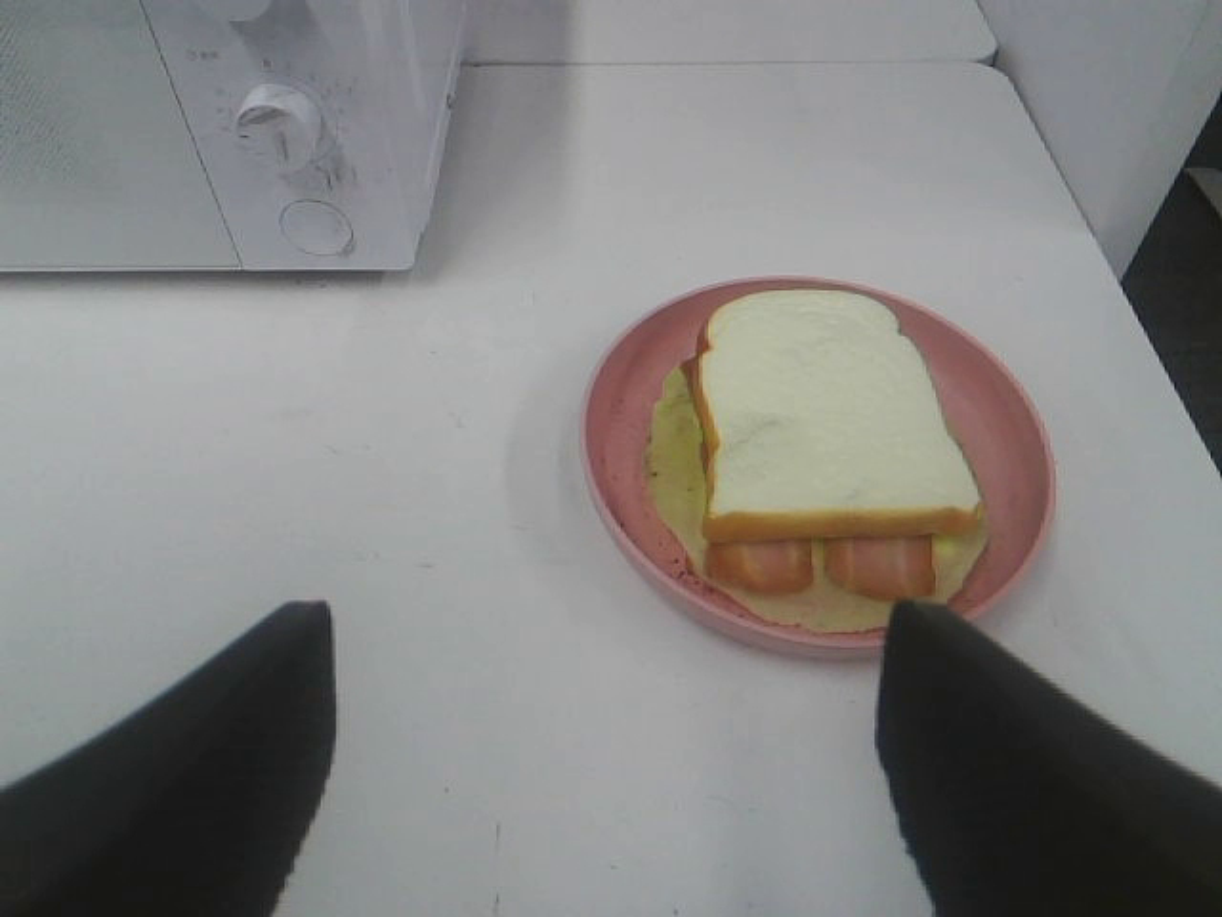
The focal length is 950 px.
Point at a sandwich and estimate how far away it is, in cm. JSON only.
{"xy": [812, 482], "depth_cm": 38.6}
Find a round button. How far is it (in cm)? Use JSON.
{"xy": [316, 228], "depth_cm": 49.9}
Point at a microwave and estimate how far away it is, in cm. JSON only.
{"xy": [184, 134], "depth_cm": 45.7}
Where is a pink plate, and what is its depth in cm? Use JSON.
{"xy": [990, 415], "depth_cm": 45.4}
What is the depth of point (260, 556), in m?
0.425
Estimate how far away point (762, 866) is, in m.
0.341
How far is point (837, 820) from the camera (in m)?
0.351
